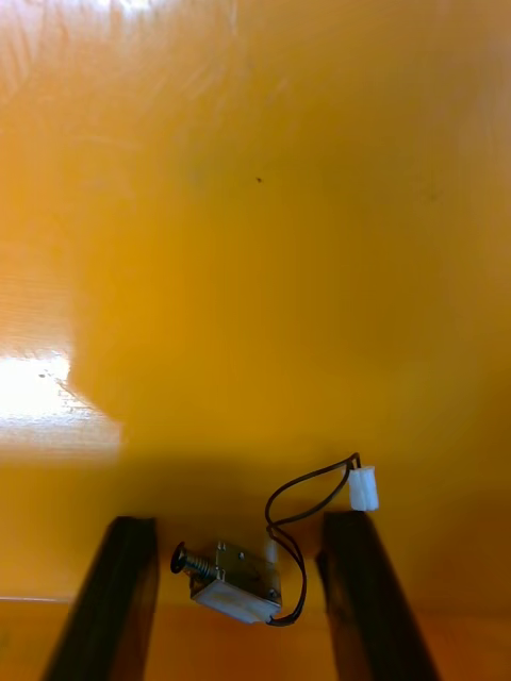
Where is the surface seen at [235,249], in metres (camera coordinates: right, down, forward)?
(-0.001, -0.013, 0.065)

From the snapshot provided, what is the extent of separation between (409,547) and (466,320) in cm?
6.6

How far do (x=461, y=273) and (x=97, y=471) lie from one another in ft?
0.26

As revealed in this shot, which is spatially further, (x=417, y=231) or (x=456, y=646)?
(x=456, y=646)

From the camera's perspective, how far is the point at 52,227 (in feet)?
0.20

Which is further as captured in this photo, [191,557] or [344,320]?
[191,557]

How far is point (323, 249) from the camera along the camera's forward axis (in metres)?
0.07

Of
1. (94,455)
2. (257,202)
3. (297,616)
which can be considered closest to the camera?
(257,202)

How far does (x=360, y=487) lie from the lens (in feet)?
0.28

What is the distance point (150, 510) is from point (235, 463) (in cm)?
2.4

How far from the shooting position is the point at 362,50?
0.173 feet

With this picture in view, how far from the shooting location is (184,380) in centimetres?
7.7

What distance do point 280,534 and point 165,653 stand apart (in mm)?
47

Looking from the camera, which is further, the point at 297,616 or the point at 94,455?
the point at 297,616

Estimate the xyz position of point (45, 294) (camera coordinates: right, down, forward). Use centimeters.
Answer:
(-3.3, -0.6, 6.8)

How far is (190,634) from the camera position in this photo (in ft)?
0.37

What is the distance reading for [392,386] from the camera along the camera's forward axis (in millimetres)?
80

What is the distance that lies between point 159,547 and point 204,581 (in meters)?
0.01

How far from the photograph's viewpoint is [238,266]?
0.218 ft

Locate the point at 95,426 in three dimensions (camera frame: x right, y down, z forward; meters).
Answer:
(-0.030, 0.019, 0.082)

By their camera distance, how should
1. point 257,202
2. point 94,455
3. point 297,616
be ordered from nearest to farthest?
point 257,202
point 94,455
point 297,616

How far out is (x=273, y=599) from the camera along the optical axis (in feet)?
0.33
